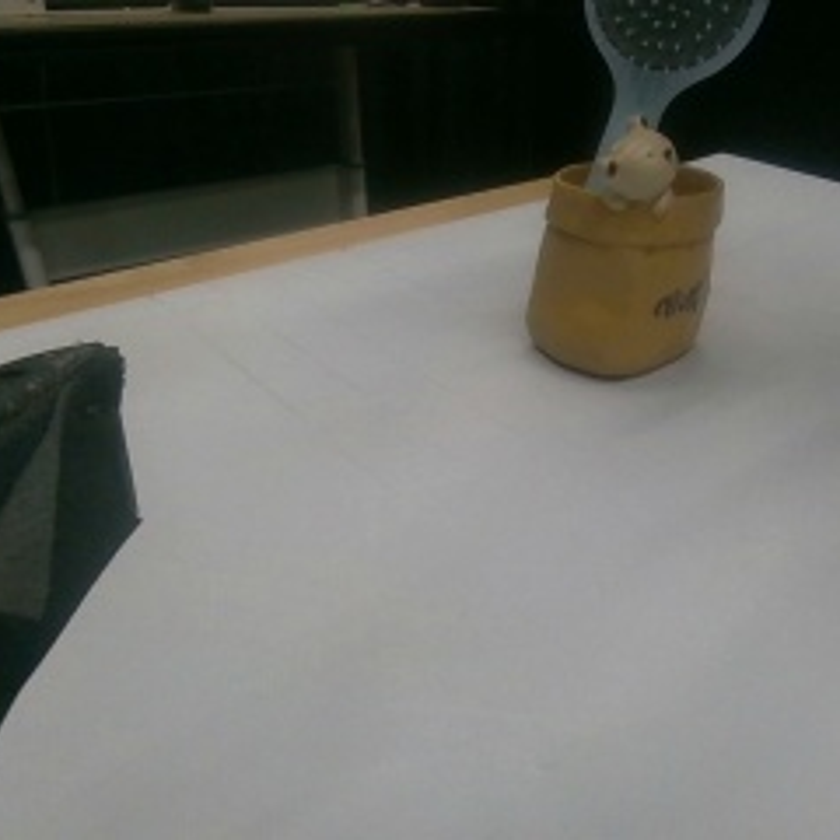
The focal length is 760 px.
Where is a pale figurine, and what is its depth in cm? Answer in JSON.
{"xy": [638, 166], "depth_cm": 28.1}
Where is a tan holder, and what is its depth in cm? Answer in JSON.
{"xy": [617, 306], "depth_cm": 31.5}
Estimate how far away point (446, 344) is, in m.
0.362
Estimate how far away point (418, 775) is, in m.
0.173
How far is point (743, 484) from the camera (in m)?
0.272
